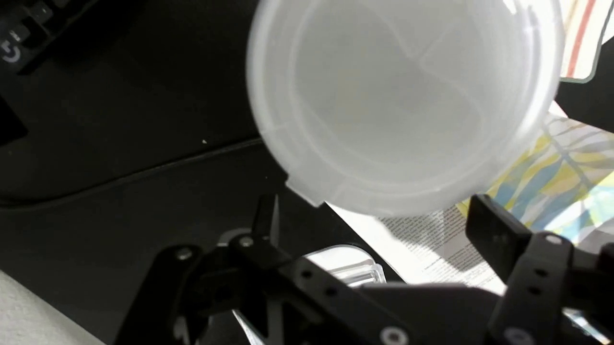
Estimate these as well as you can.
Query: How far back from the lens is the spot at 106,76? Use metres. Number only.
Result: 0.325
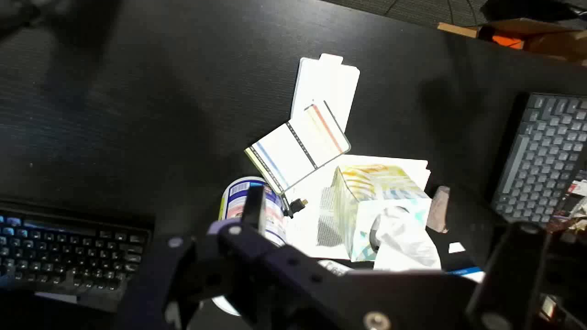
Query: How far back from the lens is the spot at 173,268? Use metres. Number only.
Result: 0.095
